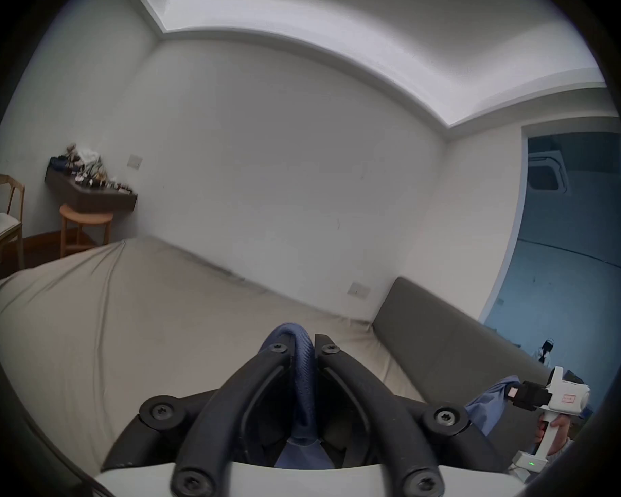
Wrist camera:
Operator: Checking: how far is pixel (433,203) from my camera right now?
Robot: 141.7 centimetres
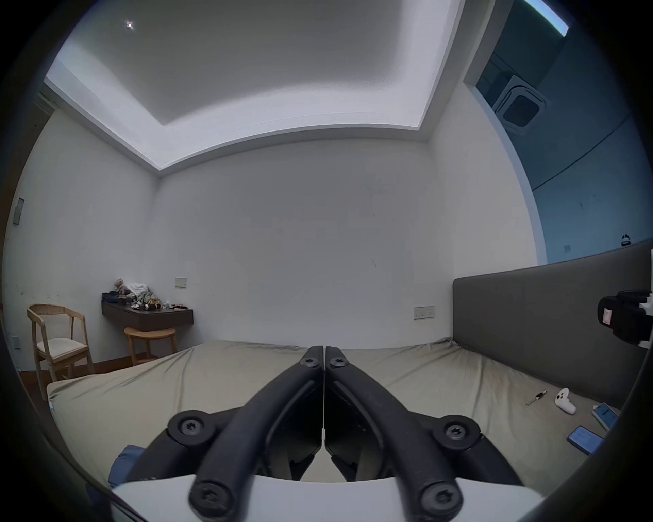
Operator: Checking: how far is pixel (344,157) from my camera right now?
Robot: 158.1 centimetres
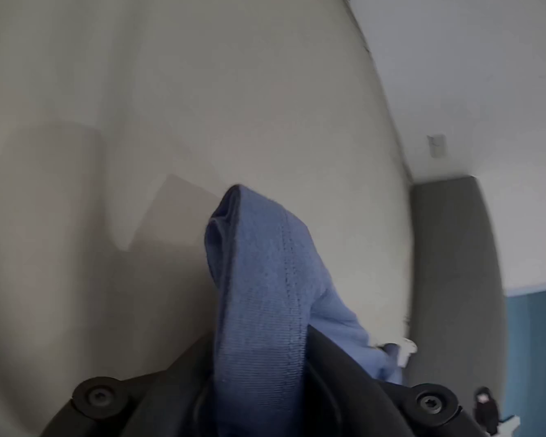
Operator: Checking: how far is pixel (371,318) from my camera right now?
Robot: 39.9 centimetres
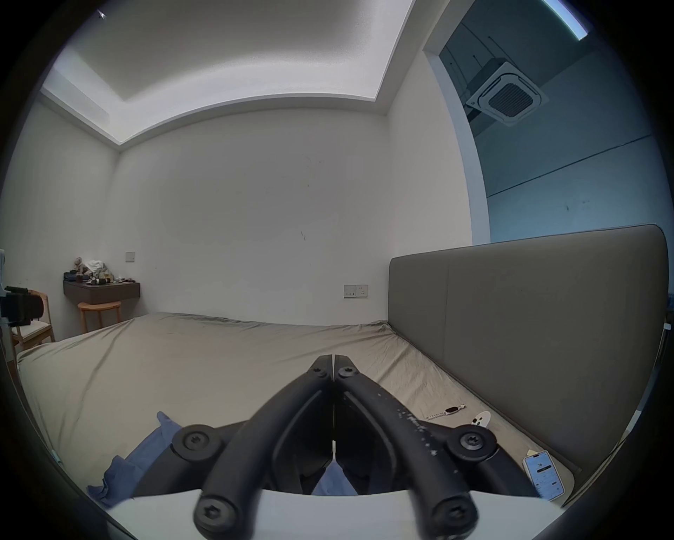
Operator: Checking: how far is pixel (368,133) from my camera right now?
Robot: 144.9 centimetres
